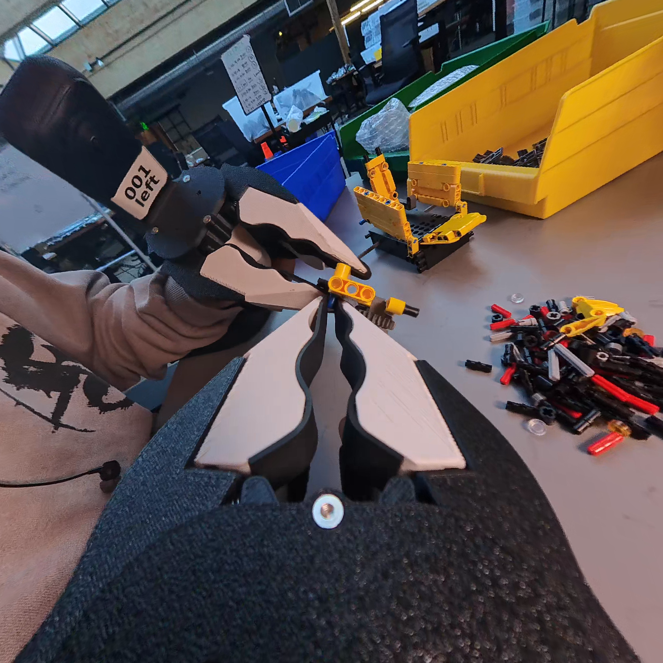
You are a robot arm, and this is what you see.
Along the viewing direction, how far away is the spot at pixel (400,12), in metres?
Its depth is about 2.690 m.
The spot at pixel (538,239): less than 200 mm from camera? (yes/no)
no
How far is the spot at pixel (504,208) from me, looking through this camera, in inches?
Around 11.9 in.
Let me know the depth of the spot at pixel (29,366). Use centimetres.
Maybe 22.0 cm.
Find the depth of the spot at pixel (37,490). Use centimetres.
Somewhere near 17.3 cm.
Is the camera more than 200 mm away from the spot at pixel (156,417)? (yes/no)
yes
